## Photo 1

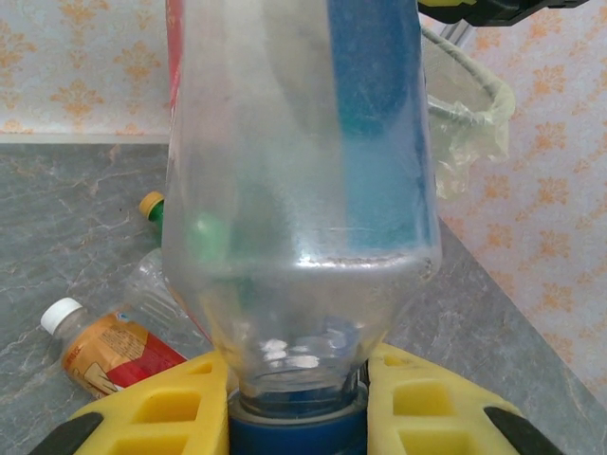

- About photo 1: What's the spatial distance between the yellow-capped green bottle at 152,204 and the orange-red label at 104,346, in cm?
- They're about 17.8 cm apart.
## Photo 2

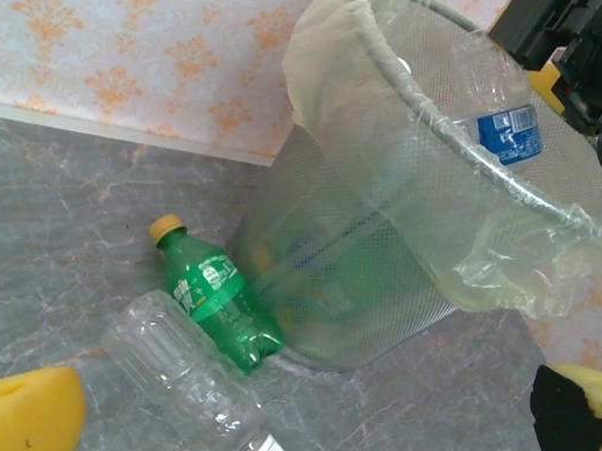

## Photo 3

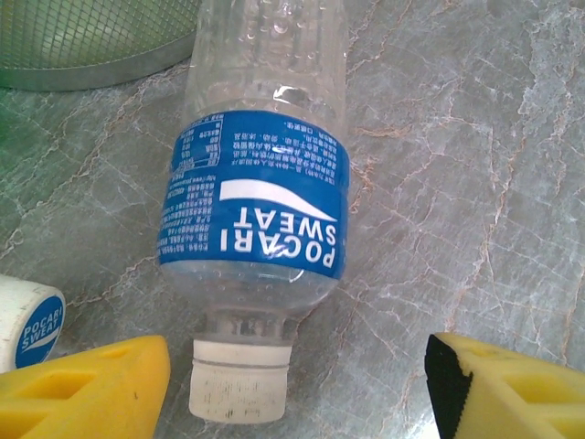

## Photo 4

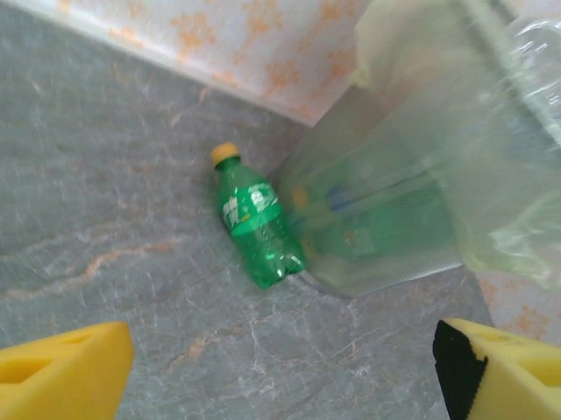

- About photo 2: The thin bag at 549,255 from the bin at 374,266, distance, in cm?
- About 11.1 cm.
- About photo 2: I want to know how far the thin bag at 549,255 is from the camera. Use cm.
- Looks like 27.4 cm.
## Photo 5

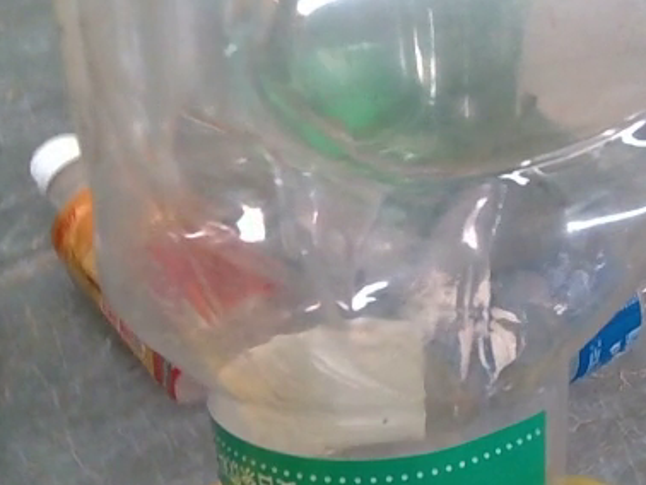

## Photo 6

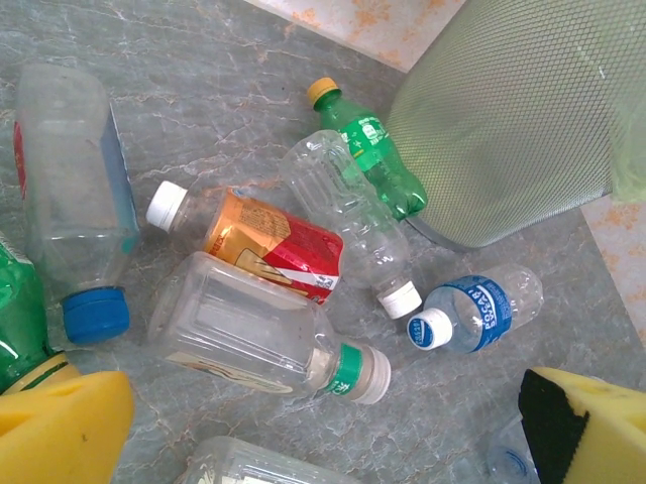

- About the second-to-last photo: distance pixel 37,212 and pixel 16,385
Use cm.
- 9.1 cm
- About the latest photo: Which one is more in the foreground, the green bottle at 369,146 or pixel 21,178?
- It's pixel 21,178.
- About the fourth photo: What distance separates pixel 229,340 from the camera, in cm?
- 32.7 cm or so.
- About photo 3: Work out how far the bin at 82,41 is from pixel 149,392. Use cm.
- It comes to 13.9 cm.
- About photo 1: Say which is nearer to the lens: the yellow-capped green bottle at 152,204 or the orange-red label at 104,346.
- It's the orange-red label.
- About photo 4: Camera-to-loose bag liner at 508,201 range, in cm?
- I'd say 22.5 cm.
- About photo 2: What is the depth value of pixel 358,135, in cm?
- Somewhere near 28.6 cm.
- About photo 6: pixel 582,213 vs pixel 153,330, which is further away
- My answer is pixel 582,213.
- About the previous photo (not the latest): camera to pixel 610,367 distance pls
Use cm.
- I'd estimate 36.2 cm.
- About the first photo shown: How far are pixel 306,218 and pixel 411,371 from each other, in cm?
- About 3.8 cm.
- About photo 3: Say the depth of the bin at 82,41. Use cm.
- Approximately 14.5 cm.
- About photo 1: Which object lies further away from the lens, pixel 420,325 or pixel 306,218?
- It would be pixel 420,325.
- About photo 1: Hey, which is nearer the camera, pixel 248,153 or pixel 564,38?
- Pixel 248,153 is nearer the lens.
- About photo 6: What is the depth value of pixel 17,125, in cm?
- About 22.0 cm.
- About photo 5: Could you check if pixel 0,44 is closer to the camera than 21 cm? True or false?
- false
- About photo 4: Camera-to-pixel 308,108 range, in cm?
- Depth: 58.8 cm.
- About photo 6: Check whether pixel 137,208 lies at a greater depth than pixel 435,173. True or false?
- false
